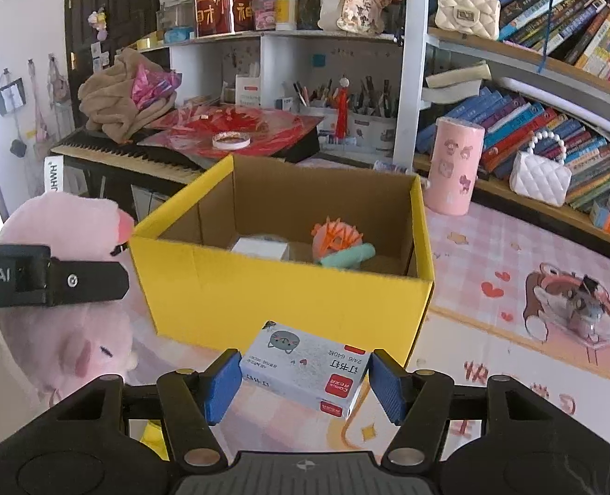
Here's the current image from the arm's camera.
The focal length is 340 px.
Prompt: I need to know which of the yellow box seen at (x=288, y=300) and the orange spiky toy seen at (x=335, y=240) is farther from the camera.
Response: orange spiky toy

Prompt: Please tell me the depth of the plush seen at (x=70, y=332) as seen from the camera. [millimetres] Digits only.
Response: 125

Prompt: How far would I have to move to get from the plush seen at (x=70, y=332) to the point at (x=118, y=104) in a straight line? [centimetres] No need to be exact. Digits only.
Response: 111

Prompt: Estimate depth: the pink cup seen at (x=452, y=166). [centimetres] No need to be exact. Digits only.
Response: 55

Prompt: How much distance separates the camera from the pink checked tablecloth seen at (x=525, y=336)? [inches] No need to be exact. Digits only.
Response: 13

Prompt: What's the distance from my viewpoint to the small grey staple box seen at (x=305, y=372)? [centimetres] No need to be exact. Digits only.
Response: 12

